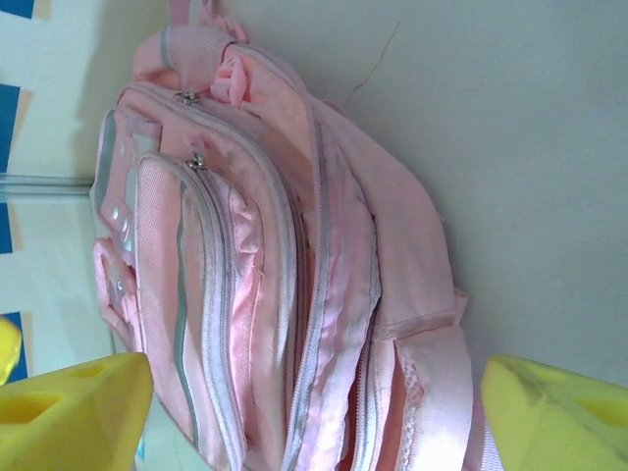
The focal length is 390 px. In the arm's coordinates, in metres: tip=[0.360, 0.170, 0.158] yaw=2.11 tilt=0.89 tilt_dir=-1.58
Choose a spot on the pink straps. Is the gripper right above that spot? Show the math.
Pink straps: at (232, 80)
Spot straight below the gripper: (524, 293)
Gap right in the picture ≈ -0.168 m
Gap up in the picture ≈ 0.131 m
Picture right, in the arm's axes = (cos(yaw), sin(yaw)) = (cos(2.11), sin(2.11)) = (-0.513, 0.858)
Picture up, in the arm's axes = (-sin(yaw), cos(yaw)) = (-0.858, -0.513)
Move = gap right * picture right + gap up * picture up = -0.168 * (-0.513, 0.858) + 0.131 * (-0.858, -0.513) = (-0.026, -0.211) m
Target = tip + move = (0.360, 0.170) + (-0.026, -0.211) = (0.334, -0.041) m
Length of the move = sqrt((-0.026)^2 + (-0.211)^2) = 0.213 m
Lined up (within 0.02 m)? 0.213 >= 0.02, so no
